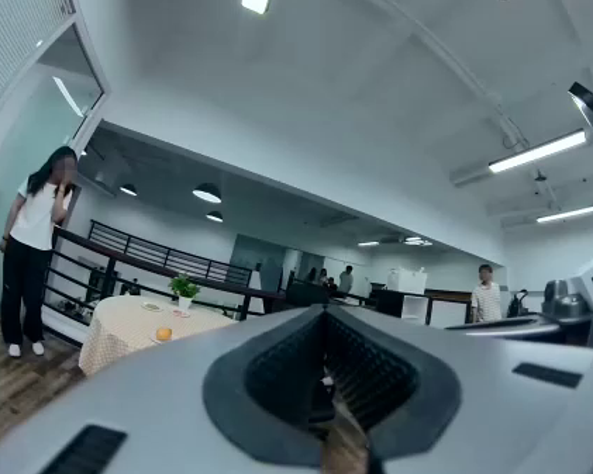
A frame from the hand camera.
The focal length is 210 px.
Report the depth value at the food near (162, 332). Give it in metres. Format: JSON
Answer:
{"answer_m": 0.97}
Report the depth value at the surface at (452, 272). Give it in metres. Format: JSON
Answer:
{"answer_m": 5.22}
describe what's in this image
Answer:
A wide-angle view of an indoor space with a large grey surface and a black-rimmed opening up close, a cloth-covered table with a potted plant by a dark railing, a person in a white top and black pants standing at left, and more people in the background.
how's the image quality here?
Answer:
It's a bit soft and dim with a cool blue-green tint and strong wide-angle distortion.
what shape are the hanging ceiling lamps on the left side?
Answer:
They're dome-shaped, with round openings facing down.
